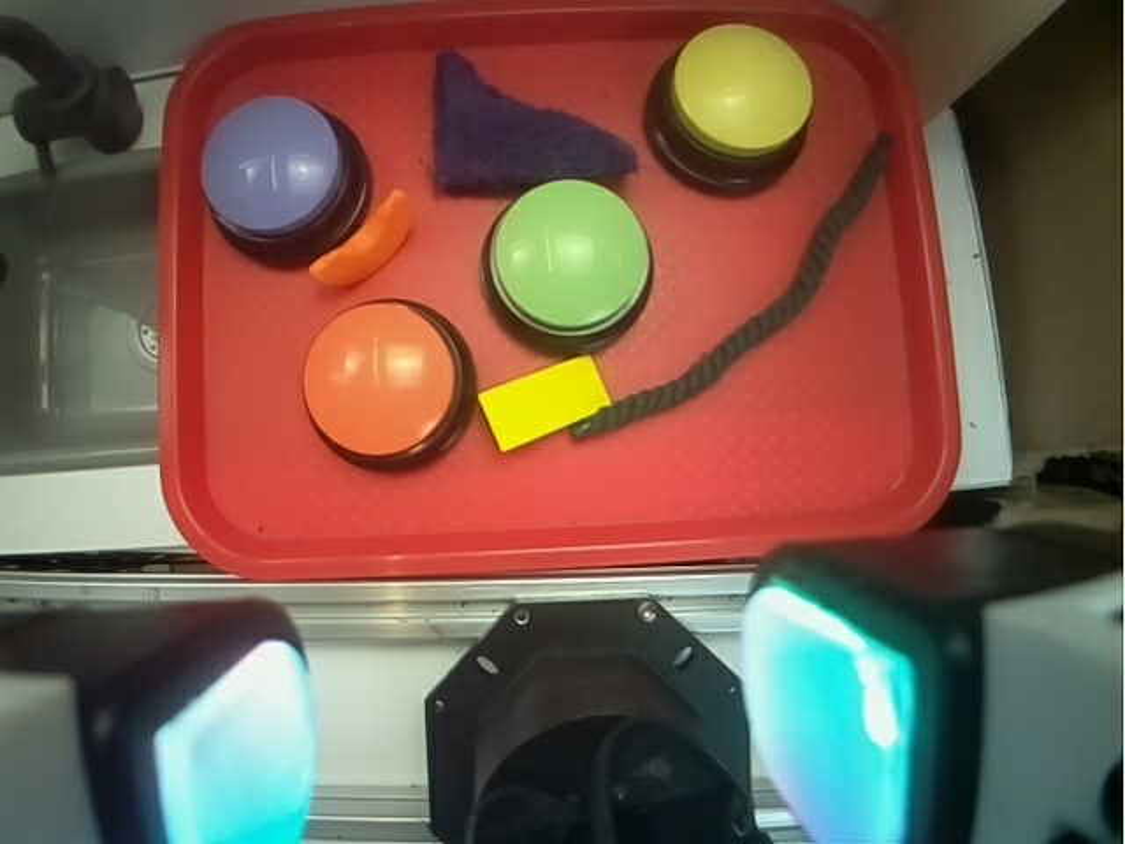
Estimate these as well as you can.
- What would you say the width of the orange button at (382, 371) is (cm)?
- 7.8 centimetres
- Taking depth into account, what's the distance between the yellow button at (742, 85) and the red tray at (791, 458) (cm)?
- 19.1 centimetres
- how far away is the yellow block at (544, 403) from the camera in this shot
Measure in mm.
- 292 millimetres
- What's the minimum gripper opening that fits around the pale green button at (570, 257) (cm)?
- 8.1 centimetres
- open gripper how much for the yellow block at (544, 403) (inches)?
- 1.3 inches
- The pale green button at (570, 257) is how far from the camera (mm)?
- 278 millimetres
